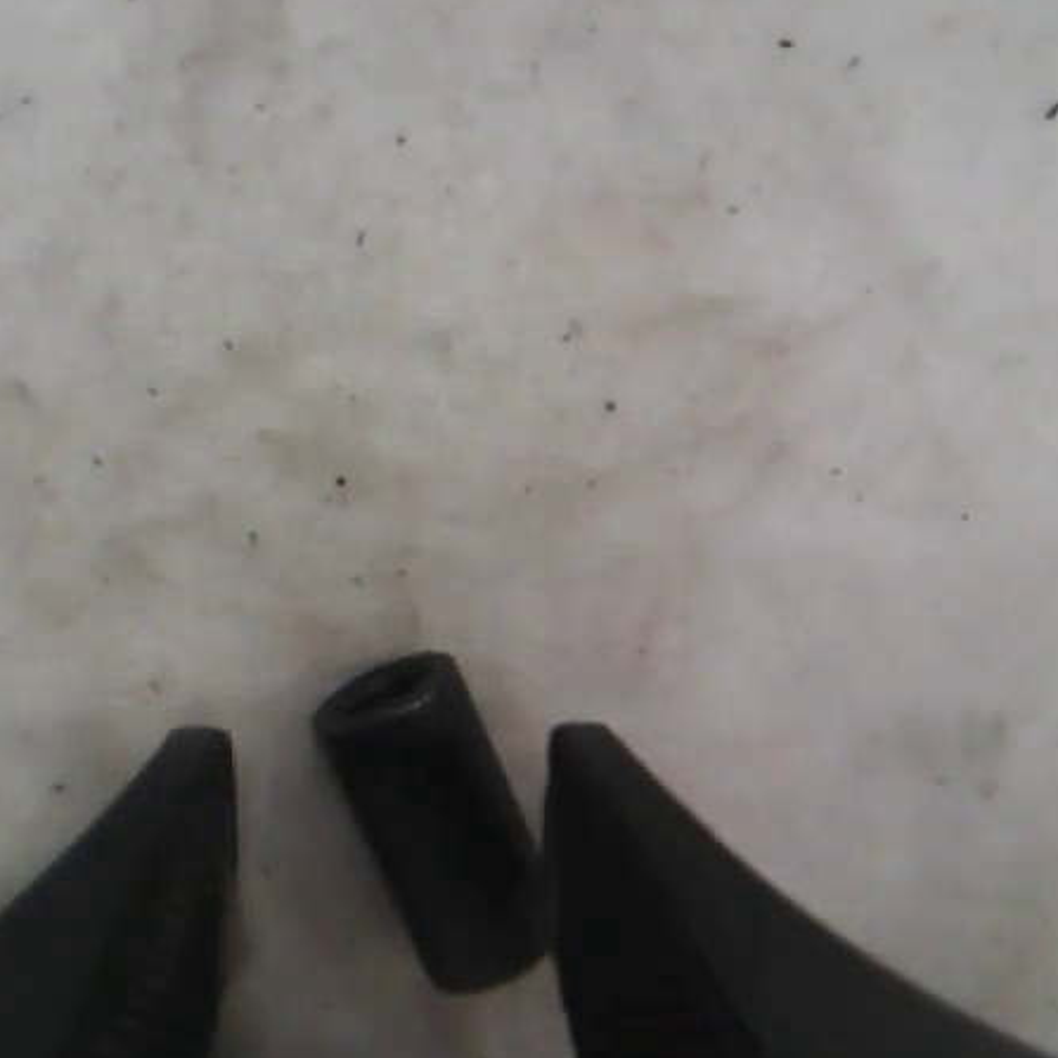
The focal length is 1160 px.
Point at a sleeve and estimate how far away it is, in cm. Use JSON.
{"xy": [434, 817], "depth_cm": 12.6}
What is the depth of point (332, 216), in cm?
13.2
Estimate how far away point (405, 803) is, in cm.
12.6
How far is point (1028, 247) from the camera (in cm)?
14.2
